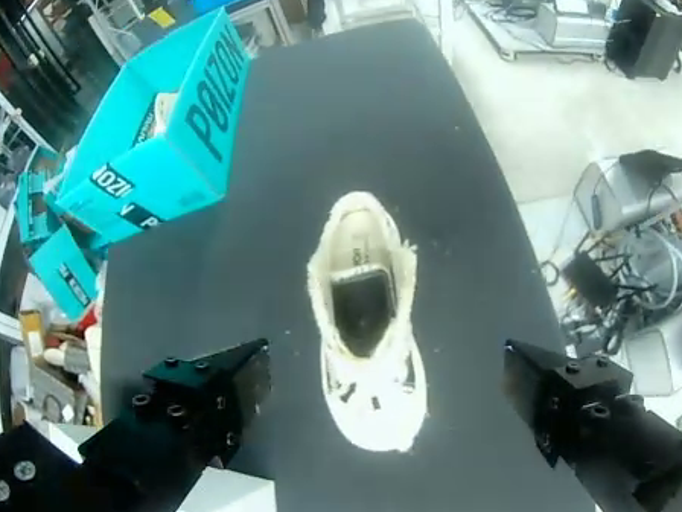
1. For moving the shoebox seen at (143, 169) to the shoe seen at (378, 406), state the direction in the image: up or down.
down
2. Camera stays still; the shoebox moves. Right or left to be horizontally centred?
right
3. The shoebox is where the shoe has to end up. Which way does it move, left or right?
left
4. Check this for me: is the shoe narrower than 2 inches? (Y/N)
N
